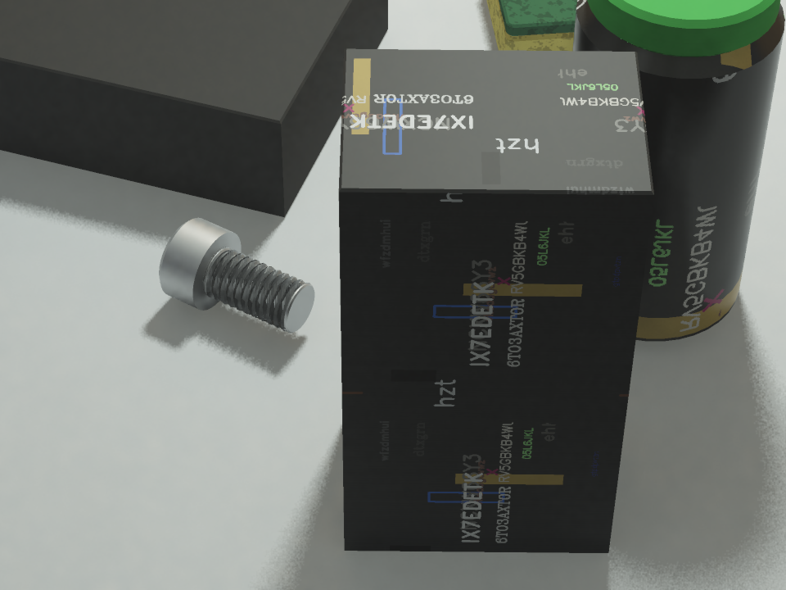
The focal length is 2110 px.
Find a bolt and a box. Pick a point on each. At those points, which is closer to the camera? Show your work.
Bolt: at (230, 277), depth ≈ 76.0 cm
Box: at (488, 295), depth ≈ 61.5 cm
Comparison: 61.5 < 76.0
Closer to the camera: box
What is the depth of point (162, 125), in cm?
80.3
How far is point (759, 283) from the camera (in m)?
0.792
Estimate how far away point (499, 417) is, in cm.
65.3
